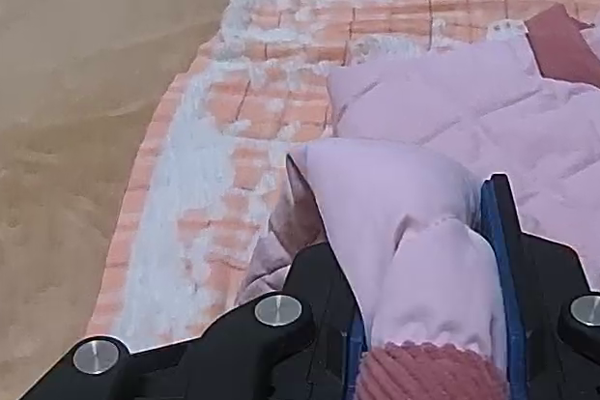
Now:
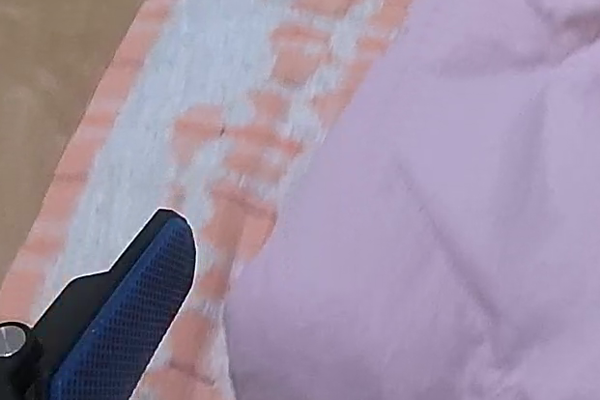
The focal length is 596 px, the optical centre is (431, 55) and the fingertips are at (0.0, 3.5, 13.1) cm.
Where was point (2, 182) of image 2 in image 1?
[71, 272]
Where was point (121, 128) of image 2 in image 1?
[143, 229]
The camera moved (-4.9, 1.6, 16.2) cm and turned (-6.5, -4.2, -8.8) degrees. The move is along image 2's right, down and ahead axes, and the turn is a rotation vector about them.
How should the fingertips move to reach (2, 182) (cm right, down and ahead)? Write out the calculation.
Same point in image 1: (71, 272)
Lens distortion: too large to triangulate
Estimated depth ≈ 22.5 cm
Right of the camera ≈ -20.5 cm
Down from the camera ≈ 6.0 cm
Offset = (right, down, depth) − fingertips = (-20.5, 6.0, 22.5) − (0.0, 3.5, 13.1) = (-20.5, 2.5, 9.4) cm
Between the fingers? no
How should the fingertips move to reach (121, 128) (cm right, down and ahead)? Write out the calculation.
Same point in image 1: (143, 229)
Lens distortion: too large to triangulate
Estimated depth ≈ 25.5 cm
Right of the camera ≈ -14.8 cm
Down from the camera ≈ 3.5 cm
Offset = (right, down, depth) − fingertips = (-14.8, 3.5, 25.5) − (0.0, 3.5, 13.1) = (-14.8, 0.0, 12.4) cm
Between the fingers? no
